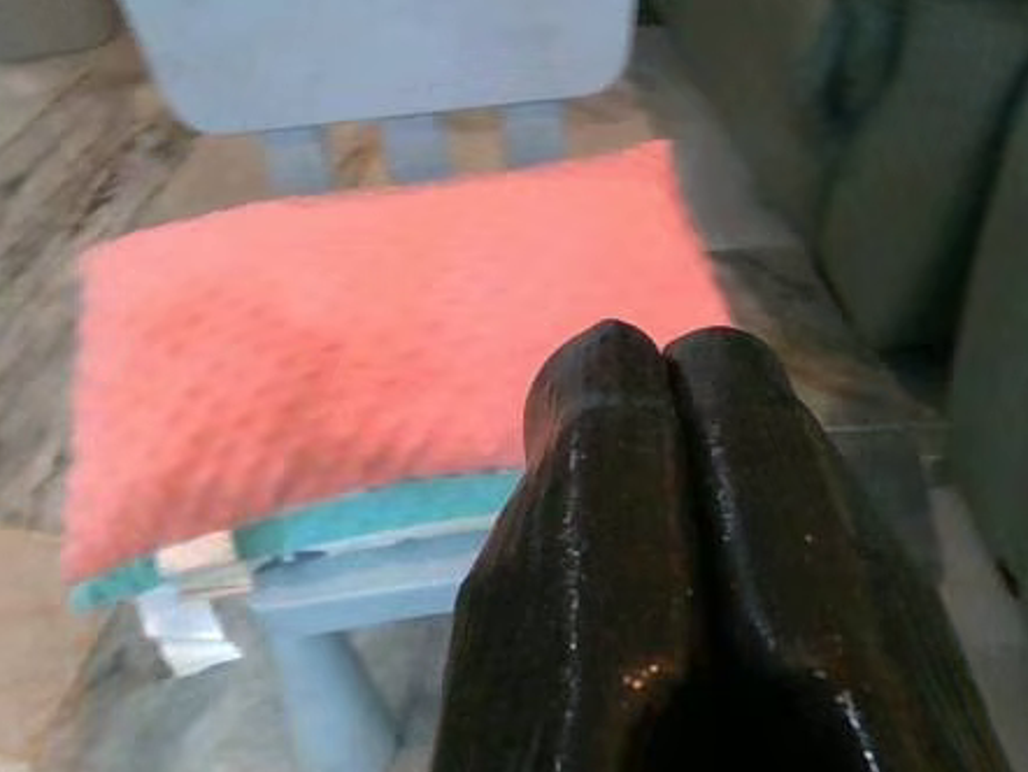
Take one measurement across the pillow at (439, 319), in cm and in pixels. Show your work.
Physical size ≈ 41.0 cm
Edge pixels: (72, 416), (702, 250)
Size in pixels = √((702 - 72)² + (416 - 250)²) = 652 px
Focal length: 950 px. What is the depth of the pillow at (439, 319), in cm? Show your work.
Distance from the camera = focal length × physical size / size in pixels = 950 × 41.0 / 652 = 59.7 cm
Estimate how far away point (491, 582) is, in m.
0.065
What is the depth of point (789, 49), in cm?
99.2
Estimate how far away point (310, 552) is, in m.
0.625
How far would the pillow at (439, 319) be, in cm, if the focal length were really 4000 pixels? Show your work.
Distance from the camera = focal length × physical size / size in pixels = 4000 × 41.0 / 652 = 251.5 cm
